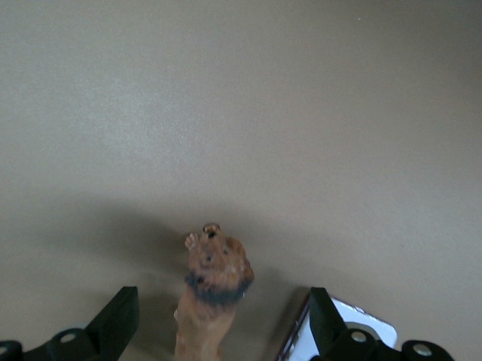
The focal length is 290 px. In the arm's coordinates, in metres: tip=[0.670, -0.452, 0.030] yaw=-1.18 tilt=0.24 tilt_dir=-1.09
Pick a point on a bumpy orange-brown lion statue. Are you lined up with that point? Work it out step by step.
Bumpy orange-brown lion statue: pixel (218, 281)
Where the gripper would land: (225, 293)
Offset right in the picture ≈ -0.006 m
Offset up in the picture ≈ 0.017 m
Picture right, in the arm's axes = (cos(yaw), sin(yaw)) = (cos(-1.18), sin(-1.18)) = (0.381, -0.925)
Picture up, in the arm's axes = (-sin(yaw), cos(yaw)) = (0.925, 0.381)
Move = offset right · picture right + offset up · picture up = -0.006 · (0.381, -0.925) + 0.017 · (0.925, 0.381) = (0.013, 0.012) m
New position = tip + move = (0.670, -0.452) + (0.013, 0.012) = (0.683, -0.440) m
Length of the move = √(0.013² + 0.012²) = 0.018 m
Lined up (within 0.02 m)? 0.018 < 0.02, so yes
